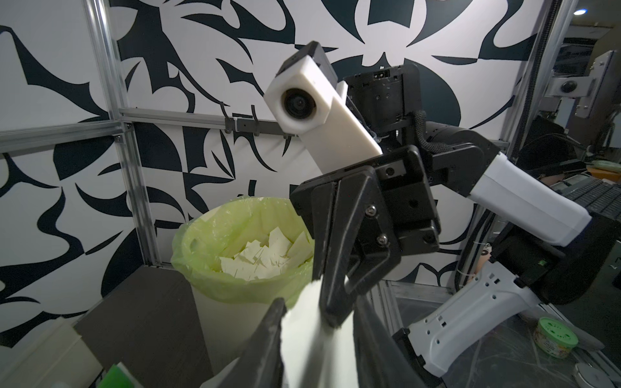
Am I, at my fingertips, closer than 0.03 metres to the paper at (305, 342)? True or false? true
